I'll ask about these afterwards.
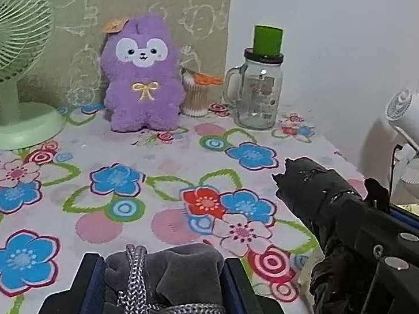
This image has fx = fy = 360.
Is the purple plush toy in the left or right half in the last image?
left

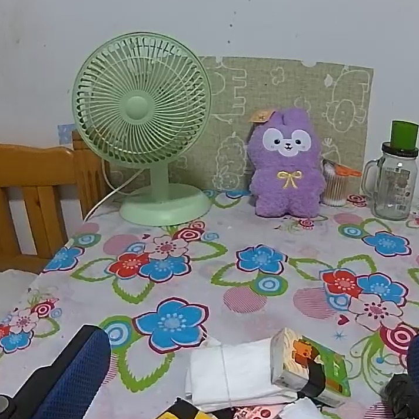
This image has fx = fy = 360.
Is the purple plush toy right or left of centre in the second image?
right

